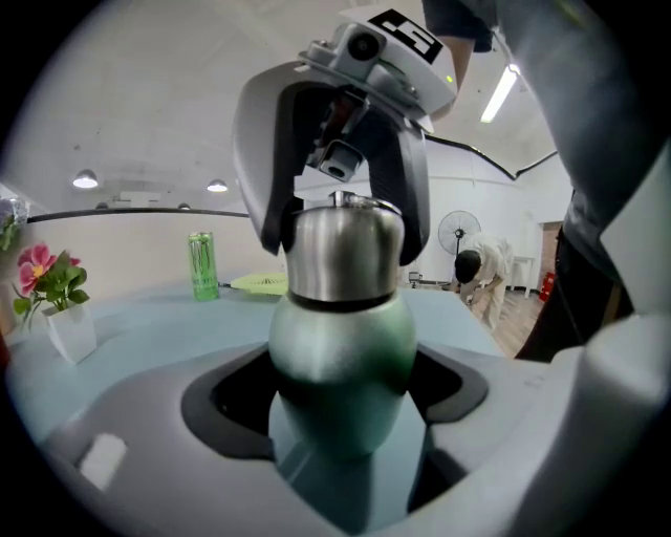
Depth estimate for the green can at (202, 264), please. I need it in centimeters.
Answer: About 27.2 cm from the camera.
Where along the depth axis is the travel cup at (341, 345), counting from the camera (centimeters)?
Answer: It's 6.9 cm away.
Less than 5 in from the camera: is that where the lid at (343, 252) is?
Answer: yep
